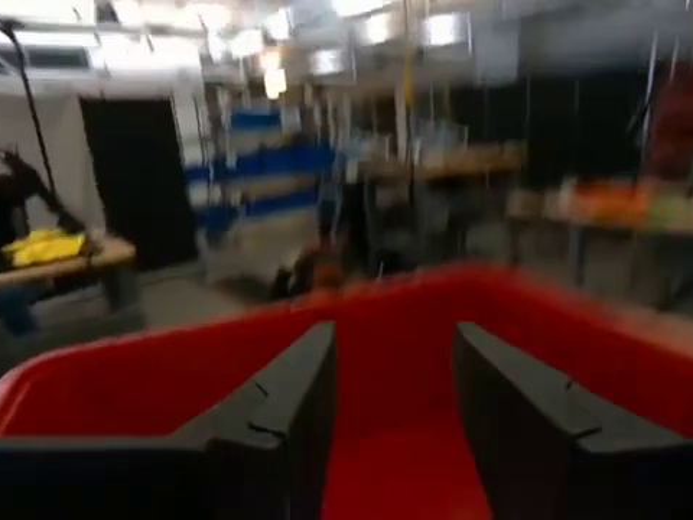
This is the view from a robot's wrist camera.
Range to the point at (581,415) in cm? I'd estimate 6.3 centimeters.
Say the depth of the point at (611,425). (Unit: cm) The camera is 6.0 centimeters from the point at (611,425).
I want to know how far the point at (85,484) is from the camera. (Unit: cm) 3.6 centimeters, roughly.
